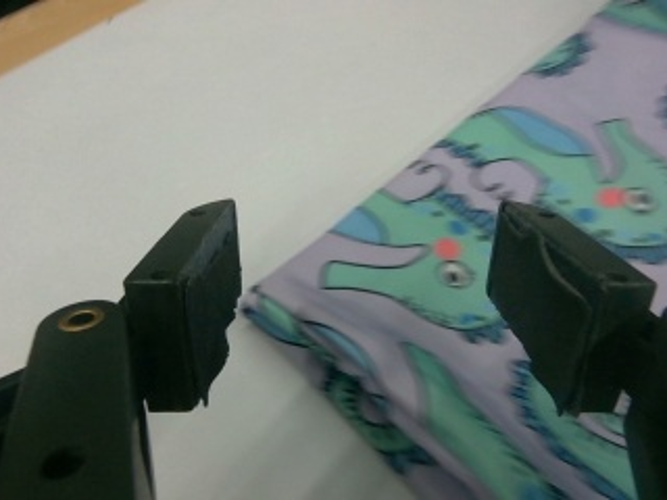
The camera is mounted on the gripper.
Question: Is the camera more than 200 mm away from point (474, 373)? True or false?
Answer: False.

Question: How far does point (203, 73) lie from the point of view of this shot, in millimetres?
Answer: 218

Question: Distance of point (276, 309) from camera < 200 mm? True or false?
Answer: True.

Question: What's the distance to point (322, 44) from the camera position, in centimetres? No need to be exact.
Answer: 23

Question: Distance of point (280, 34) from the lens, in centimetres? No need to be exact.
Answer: 23

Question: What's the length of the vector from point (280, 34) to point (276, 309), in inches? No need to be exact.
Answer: 6

